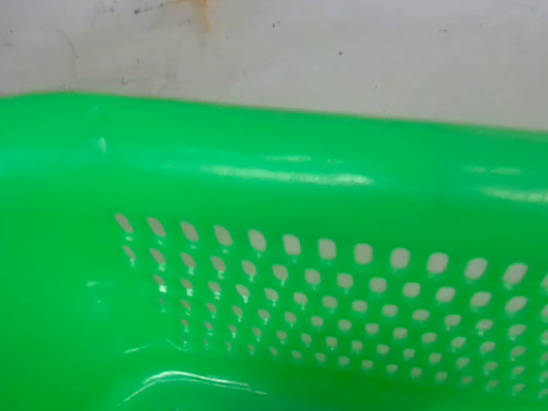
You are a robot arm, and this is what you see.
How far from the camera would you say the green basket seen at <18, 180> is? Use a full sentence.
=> Looking through the camera, the green basket seen at <18, 180> is about 4.7 in away.
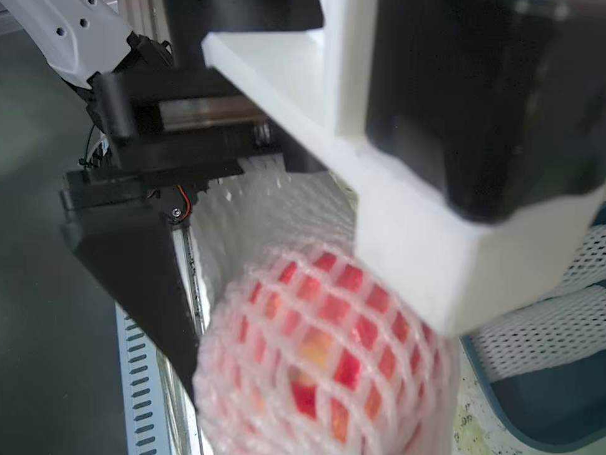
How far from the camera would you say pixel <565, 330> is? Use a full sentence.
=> Looking through the camera, pixel <565, 330> is about 13.7 in away.
